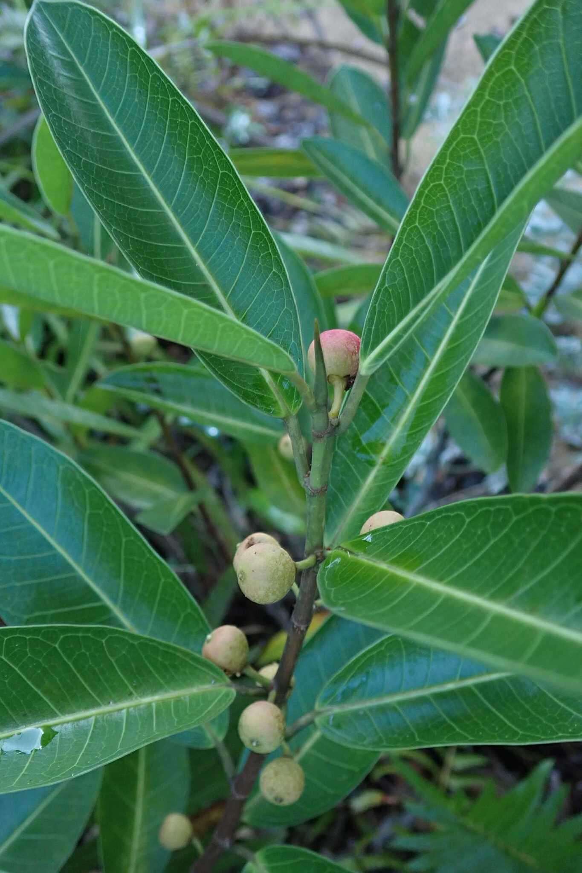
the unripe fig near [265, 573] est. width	0.5 inches.
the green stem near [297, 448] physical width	0.1 inches.
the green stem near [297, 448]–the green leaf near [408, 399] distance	1.6 inches.
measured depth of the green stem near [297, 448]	10.0 inches.
